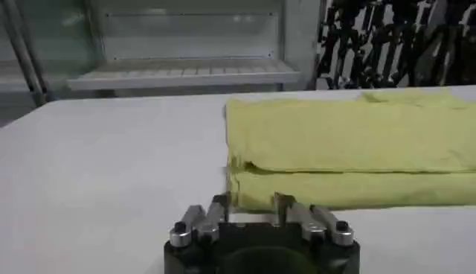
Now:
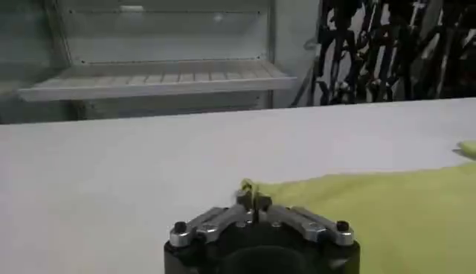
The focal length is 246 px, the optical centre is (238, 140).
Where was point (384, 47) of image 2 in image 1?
[388, 44]
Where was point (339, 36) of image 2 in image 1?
[343, 34]
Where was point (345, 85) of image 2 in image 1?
[348, 80]
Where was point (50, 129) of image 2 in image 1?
[105, 102]
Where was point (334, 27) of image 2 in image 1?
[339, 26]
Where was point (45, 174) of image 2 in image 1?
[109, 127]
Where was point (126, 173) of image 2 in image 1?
[162, 127]
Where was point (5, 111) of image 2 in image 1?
[58, 97]
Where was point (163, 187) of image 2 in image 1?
[188, 135]
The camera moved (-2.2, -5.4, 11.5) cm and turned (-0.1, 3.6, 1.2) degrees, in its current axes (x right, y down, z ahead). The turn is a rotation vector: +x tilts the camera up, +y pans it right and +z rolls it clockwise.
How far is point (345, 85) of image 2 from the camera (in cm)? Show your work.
Match in image 1: (348, 80)
Lens distortion: small
Without the rotation = (348, 80) rotated by (0.1, -3.6, -1.2) degrees = (329, 79)
Parallax in x = 329 - 345 = -16 px
Pixels from centre = 329 - 238 = 91 px
Depth = (focal length × move right - pixels from centre × move ahead) / parallax = (246 × (-2.2) - 91 × 11.5) / (-16) = (-541.2 - 1046.5) / (-16) = -1587.7 / (-16) = 99.2 cm
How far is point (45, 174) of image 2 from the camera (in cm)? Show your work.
Match in image 1: (109, 127)
Lens distortion: small
Without the rotation = (109, 127) rotated by (0.1, -3.6, -1.2) degrees = (88, 129)
Parallax in y = 129 - 174 = -45 px
Pixels from centre = 129 - 140 = -11 px
Depth = (focal length × move down - pixels from centre × move ahead) / parallax = (246 × (-5.4) - (-11) × 11.5) / (-45) = (-1328.4 - (-126.5)) / (-45) = -1201.9 / (-45) = 26.7 cm
